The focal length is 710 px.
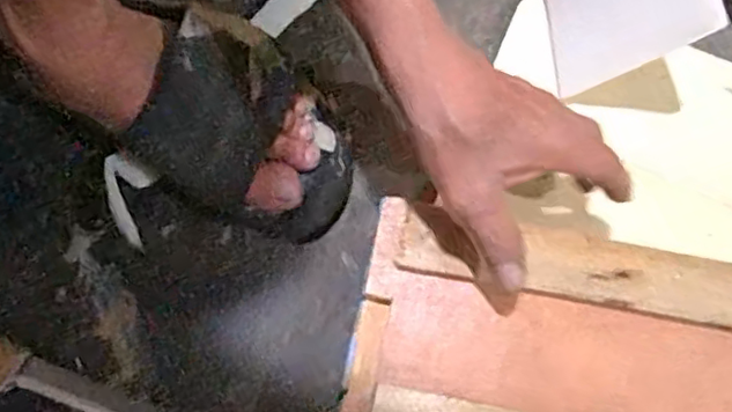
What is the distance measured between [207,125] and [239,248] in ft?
0.273

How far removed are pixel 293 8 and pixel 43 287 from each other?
10.06 inches

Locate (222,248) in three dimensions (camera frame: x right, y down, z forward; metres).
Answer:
(-0.097, 0.029, 0.480)

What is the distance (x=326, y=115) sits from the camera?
1.618ft

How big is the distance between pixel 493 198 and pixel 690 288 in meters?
0.138

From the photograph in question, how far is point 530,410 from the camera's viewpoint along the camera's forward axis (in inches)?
15.35

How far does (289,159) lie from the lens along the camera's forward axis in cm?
47.2

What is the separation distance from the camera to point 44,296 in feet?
1.549

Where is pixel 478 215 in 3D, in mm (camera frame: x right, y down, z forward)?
(57, 6, 364)

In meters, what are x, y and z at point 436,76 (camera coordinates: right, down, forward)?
(0.033, -0.060, 0.343)

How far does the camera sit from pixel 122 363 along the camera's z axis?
1.502 ft

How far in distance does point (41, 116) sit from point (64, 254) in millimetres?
98

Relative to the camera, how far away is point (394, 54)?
13.54 inches

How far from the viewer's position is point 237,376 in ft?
1.495

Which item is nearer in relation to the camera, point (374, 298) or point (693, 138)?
point (374, 298)

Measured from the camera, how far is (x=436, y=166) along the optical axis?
0.354 meters

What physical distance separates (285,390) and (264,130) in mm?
169

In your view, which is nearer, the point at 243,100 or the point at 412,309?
the point at 412,309

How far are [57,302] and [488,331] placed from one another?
28.3 cm

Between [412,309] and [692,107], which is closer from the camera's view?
[412,309]

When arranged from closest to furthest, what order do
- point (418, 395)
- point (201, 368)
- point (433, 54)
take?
point (433, 54) < point (418, 395) < point (201, 368)

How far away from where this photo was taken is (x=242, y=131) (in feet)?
1.537

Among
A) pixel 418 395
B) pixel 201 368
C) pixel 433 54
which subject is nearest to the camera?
pixel 433 54
